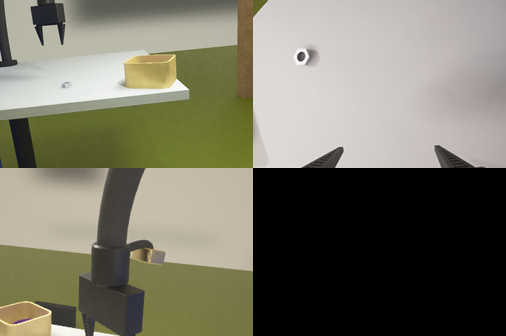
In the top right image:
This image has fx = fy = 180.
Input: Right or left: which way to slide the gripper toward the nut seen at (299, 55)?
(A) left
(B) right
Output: A
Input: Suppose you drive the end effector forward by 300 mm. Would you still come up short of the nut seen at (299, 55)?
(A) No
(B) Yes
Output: A
